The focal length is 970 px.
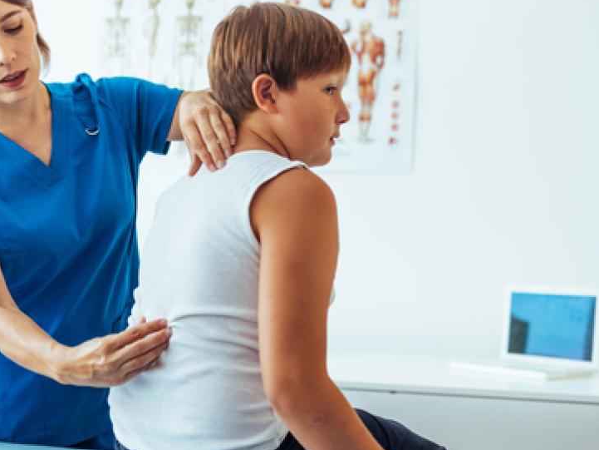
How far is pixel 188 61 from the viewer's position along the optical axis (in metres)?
3.28

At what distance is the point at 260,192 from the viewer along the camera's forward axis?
1.11 metres

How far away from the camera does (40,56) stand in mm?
1708

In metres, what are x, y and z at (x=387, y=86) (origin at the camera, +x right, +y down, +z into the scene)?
(0.28, -0.44, 3.10)

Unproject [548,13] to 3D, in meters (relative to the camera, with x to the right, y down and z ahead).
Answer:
(0.76, -0.64, 2.96)

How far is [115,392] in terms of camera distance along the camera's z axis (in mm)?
1275

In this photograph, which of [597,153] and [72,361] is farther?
[597,153]

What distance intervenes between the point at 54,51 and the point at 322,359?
8.60 feet

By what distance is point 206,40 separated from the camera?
10.8 feet

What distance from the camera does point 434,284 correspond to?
3051 mm

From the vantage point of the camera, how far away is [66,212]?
1.49 meters

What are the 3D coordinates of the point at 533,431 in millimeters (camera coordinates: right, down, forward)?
(703, 618, 2936)

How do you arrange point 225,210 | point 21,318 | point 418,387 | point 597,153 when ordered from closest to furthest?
point 225,210
point 21,318
point 418,387
point 597,153

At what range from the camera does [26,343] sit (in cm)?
129

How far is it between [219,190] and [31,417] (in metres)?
0.62

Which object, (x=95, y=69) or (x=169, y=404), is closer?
(x=169, y=404)

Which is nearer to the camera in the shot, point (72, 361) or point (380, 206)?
point (72, 361)

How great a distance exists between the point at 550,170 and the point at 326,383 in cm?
204

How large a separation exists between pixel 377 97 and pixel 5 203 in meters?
1.81

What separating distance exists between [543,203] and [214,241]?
2017mm

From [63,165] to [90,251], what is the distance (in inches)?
5.6

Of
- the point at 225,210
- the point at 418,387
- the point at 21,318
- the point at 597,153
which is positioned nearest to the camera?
the point at 225,210

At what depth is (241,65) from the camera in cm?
123
